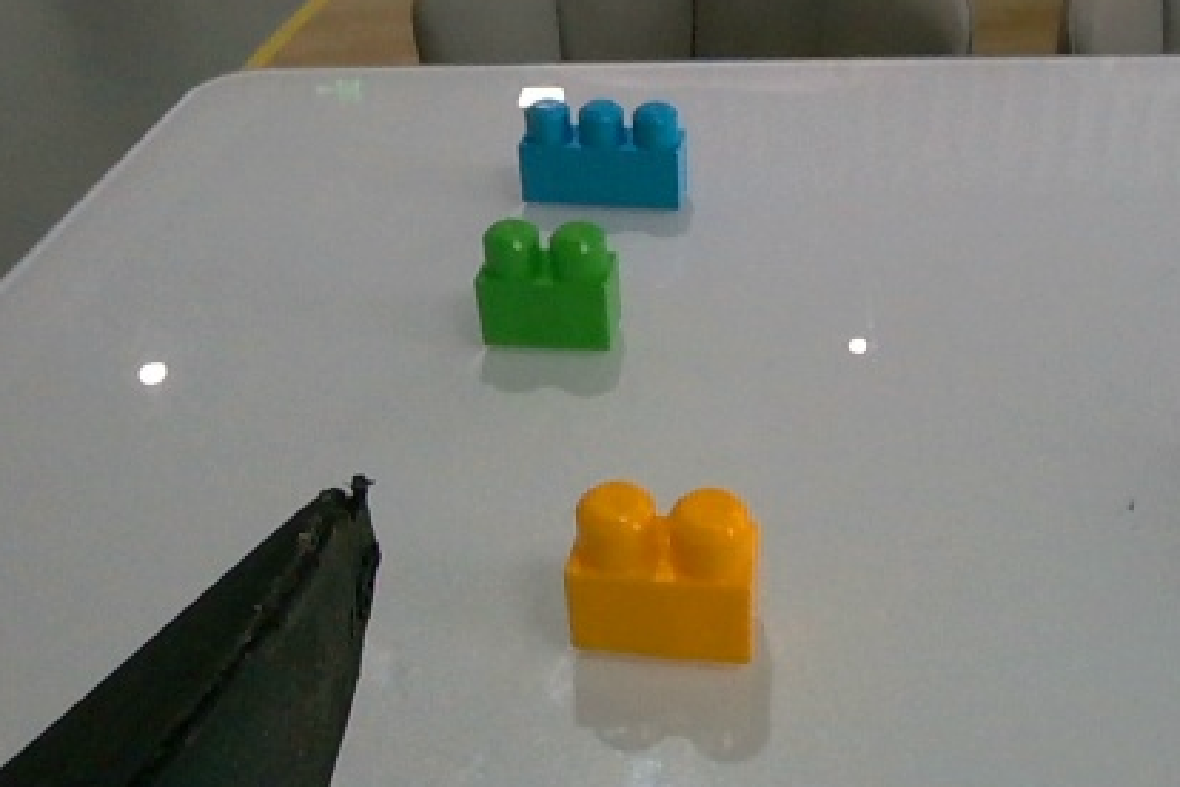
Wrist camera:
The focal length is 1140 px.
The yellow block @ (659, 568) — how wide is it in reality (mm)?
64

Estimate the distance between the camera and the yellow block @ (659, 568). Give it in mm.
379

